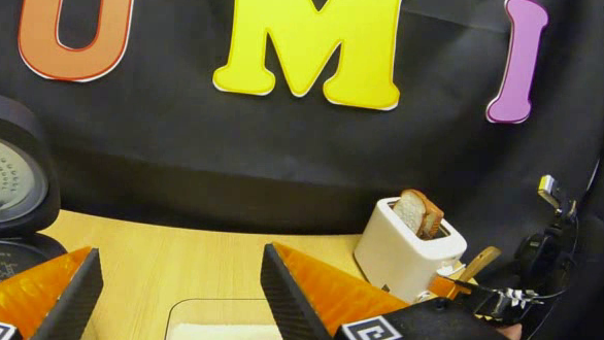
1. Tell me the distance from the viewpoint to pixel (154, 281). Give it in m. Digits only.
0.480
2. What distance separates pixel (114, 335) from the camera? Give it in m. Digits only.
0.350
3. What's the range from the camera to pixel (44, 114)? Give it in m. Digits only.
0.487
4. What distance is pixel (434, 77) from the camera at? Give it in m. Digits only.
0.540
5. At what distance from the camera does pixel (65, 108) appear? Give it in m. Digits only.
0.491
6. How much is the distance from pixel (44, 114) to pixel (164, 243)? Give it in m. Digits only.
0.387
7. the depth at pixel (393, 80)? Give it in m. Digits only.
0.523
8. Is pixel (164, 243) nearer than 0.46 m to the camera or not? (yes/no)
no
